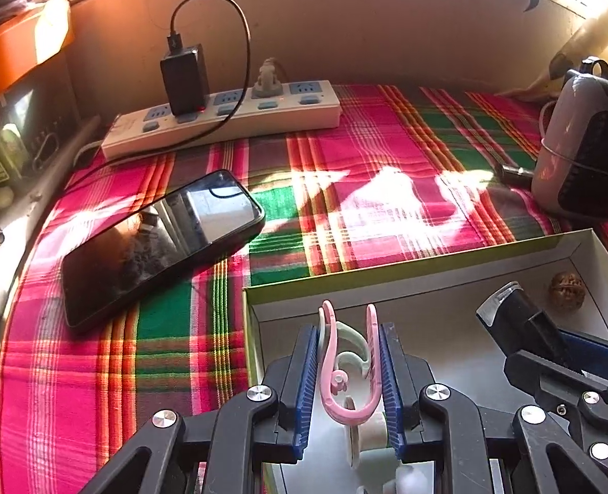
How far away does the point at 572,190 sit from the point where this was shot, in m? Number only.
0.182
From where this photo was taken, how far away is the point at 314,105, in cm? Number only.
28.2
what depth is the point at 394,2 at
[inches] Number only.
12.4
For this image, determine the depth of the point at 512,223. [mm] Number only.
211
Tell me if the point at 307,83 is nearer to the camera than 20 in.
yes
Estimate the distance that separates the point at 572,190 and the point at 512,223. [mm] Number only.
64
